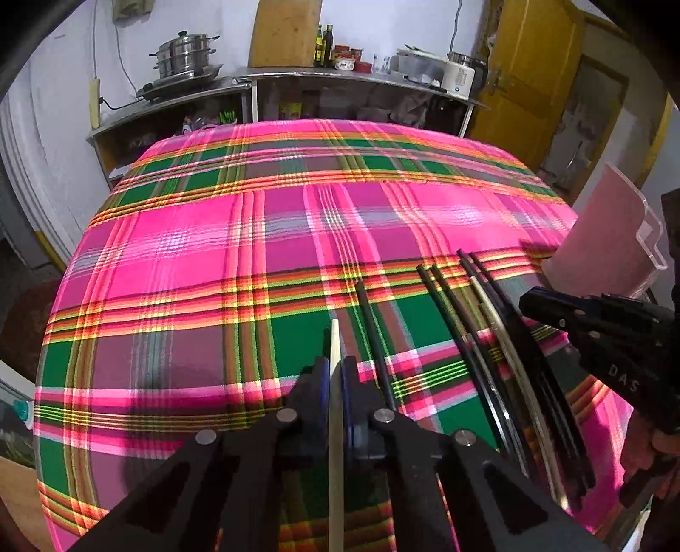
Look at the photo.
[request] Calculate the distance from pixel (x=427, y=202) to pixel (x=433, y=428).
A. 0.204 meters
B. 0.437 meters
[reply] A
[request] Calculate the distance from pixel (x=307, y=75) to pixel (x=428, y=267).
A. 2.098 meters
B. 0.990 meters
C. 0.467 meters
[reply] B
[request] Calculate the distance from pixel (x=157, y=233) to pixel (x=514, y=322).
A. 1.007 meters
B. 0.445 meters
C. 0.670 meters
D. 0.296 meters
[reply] D
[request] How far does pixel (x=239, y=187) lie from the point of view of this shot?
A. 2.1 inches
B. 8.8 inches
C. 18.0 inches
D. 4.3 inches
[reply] B
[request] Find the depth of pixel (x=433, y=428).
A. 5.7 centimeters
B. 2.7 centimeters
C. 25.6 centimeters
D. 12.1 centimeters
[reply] D
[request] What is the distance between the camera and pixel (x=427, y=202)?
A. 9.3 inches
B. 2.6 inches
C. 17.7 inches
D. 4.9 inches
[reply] A
